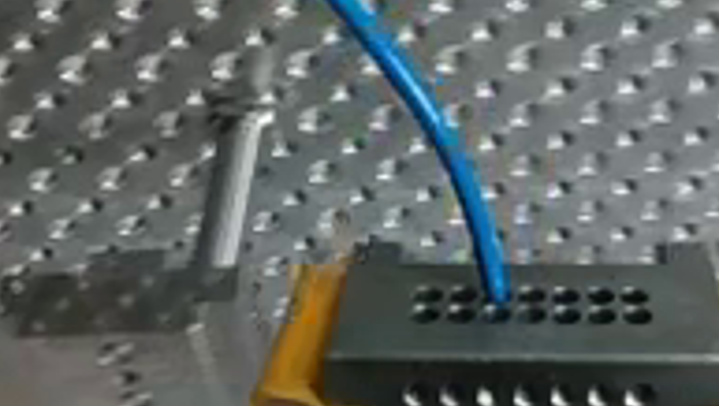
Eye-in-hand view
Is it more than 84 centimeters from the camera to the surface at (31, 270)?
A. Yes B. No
B
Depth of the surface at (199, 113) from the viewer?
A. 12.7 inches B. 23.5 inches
A
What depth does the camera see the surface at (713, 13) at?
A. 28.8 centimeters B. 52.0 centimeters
A
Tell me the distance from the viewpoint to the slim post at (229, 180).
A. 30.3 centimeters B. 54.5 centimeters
A
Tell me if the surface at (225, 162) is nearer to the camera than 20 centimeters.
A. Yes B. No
B
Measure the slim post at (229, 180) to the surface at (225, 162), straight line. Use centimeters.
0.7 centimeters
